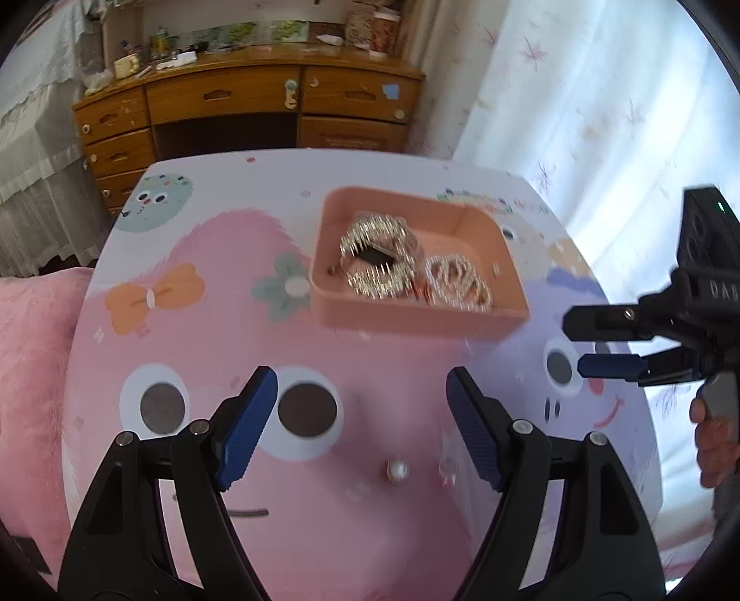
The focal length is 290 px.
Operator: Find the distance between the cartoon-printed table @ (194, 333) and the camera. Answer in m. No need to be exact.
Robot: 0.20 m.
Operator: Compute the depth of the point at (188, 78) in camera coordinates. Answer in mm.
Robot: 518 mm.
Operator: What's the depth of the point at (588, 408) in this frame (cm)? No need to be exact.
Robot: 21 cm.
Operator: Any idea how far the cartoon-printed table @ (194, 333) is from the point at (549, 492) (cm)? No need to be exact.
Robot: 33 cm.
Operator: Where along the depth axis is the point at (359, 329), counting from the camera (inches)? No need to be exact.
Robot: 9 in.
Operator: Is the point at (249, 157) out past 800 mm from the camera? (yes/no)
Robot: No.
